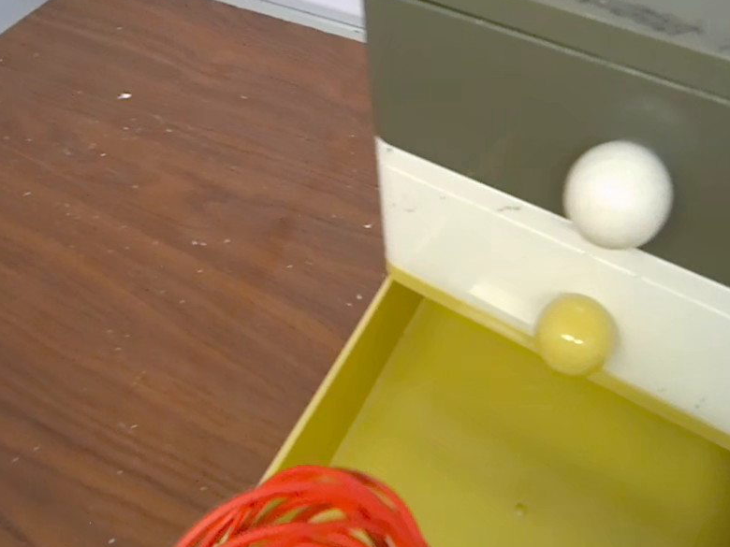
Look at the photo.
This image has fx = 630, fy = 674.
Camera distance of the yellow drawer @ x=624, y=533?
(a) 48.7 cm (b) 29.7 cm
(b) 29.7 cm
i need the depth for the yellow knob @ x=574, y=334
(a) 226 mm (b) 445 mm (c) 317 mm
(a) 226 mm
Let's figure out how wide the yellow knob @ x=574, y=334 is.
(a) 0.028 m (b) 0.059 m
(a) 0.028 m
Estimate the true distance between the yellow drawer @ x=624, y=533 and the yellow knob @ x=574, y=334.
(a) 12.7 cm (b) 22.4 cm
(a) 12.7 cm
